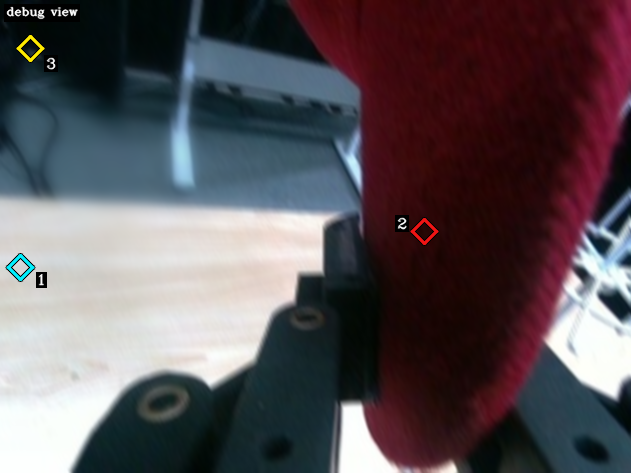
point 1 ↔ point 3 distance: 1.830 m
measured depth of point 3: 1.751 m
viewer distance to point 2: 0.062 m
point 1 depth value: 0.359 m
